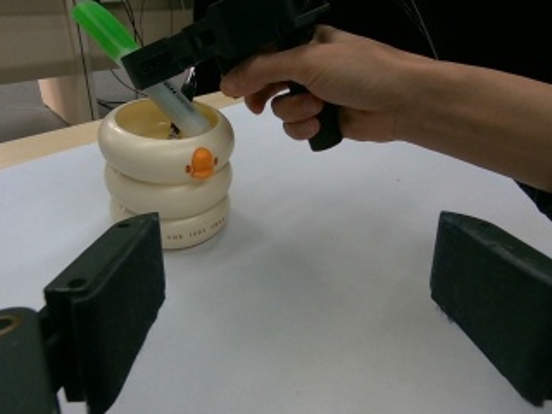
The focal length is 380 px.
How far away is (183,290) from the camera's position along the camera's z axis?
0.277 meters

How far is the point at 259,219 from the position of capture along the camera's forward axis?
1.173 feet

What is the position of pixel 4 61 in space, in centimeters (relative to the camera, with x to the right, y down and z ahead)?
(-103.8, -55.7, 139.9)

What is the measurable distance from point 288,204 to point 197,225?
11.7cm

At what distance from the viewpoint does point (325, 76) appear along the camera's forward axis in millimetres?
216

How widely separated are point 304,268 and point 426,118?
0.151m

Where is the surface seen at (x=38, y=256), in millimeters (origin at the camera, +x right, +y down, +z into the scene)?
(-184, 38, 285)

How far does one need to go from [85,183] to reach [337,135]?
0.852 feet

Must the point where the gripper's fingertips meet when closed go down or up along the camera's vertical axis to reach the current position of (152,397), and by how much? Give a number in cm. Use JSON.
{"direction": "down", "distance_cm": 10.1}

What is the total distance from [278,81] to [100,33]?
0.406 ft

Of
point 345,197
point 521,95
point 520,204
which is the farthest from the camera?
point 520,204

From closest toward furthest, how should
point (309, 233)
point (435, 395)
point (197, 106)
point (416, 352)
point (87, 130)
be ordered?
point (435, 395) < point (416, 352) < point (197, 106) < point (309, 233) < point (87, 130)

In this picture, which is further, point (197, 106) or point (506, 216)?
point (506, 216)

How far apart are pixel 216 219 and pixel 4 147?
321 mm

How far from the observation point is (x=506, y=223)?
40.3cm

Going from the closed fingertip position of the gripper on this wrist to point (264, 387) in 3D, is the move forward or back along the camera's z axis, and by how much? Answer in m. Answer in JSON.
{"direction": "forward", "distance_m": 0.112}

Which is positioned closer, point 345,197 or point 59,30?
point 345,197

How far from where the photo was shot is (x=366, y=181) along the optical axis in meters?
0.440

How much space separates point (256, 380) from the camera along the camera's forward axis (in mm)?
228

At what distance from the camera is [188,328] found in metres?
0.251

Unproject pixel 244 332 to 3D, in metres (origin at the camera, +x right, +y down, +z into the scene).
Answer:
(-0.022, 0.085, 0.255)

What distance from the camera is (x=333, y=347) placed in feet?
0.836

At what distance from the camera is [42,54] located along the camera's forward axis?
1.494 metres

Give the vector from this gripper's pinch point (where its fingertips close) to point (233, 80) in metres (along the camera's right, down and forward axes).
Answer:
(-0.034, -0.086, 0.116)

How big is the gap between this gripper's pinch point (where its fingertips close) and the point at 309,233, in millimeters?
239

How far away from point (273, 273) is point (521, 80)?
211mm

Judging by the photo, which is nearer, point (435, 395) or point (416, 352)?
point (435, 395)
